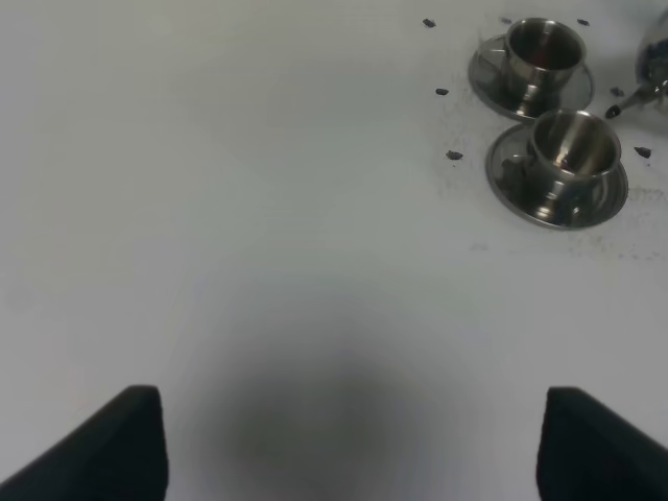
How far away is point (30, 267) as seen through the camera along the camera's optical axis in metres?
0.37

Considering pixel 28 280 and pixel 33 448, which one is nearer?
pixel 33 448

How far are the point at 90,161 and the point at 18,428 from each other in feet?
0.58

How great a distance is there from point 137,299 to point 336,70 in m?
0.23

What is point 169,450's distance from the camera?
0.32 metres

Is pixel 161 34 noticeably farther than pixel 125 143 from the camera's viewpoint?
Yes

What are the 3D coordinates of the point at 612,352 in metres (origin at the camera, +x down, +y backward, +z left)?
(0.056, -0.367, -0.157)

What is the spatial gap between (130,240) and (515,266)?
237 mm

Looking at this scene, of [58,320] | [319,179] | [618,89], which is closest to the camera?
[58,320]

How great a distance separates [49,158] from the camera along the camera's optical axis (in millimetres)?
416

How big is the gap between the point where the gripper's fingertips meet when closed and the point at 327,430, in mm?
218

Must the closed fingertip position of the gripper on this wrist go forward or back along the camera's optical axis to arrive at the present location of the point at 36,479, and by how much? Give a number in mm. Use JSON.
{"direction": "back", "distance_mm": 38}

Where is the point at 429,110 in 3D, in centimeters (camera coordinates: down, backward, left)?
(-10.5, -46.3, -6.6)

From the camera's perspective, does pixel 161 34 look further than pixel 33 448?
Yes

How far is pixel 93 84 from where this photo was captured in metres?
0.45

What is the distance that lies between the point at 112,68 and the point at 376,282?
0.26m

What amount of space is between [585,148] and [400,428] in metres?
0.22

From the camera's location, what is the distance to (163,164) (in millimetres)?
420

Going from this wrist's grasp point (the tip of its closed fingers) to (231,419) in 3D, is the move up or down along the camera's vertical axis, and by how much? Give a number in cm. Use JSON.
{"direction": "down", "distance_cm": 5.6}

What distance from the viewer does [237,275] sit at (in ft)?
1.24

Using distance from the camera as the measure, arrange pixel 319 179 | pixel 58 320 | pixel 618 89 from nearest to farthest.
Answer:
1. pixel 58 320
2. pixel 319 179
3. pixel 618 89

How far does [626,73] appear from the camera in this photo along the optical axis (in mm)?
496

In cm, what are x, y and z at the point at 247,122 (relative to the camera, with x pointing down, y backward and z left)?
(-9.2, -44.5, 6.4)

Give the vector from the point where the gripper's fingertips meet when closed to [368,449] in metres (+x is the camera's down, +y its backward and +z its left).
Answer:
(0.071, -0.205, -0.012)

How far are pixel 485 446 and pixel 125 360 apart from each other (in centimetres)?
19.8

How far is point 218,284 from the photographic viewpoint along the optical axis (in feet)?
1.23

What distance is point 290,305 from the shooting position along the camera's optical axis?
0.37m
